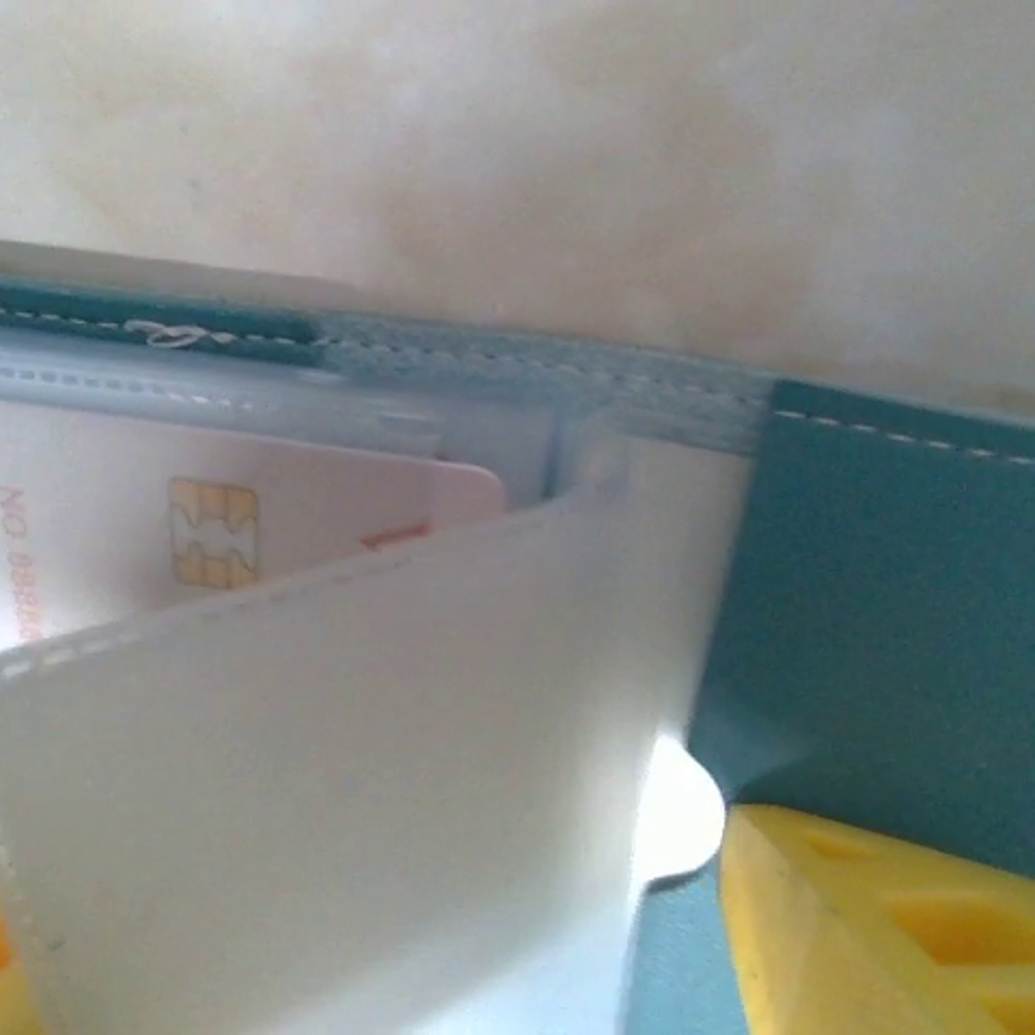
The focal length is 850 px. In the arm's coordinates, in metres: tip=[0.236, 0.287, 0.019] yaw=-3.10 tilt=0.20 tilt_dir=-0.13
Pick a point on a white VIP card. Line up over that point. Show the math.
White VIP card: at (87, 518)
Going straight down, the gripper lands at: (469, 847)
Gap right in the image ~ -0.044 m
Gap up in the image ~ 0.034 m
Image right, in the arm's axes = (cos(yaw), sin(yaw)) = (cos(-3.10), sin(-3.10)) = (-0.999, -0.042)
Image up, in the arm's axes = (-sin(yaw), cos(yaw)) = (0.042, -0.999)
Move = gap right * image right + gap up * image up = -0.044 * (-0.999, -0.042) + 0.034 * (0.042, -0.999) = (0.045, -0.032) m
Goal = tip + move = (0.236, 0.287) + (0.045, -0.032) = (0.281, 0.255) m
Distance to move = sqrt(0.045**2 + (-0.032)**2) = 0.055 m
Lined up already (within 0.02 m)? 0.055 >= 0.02, so no
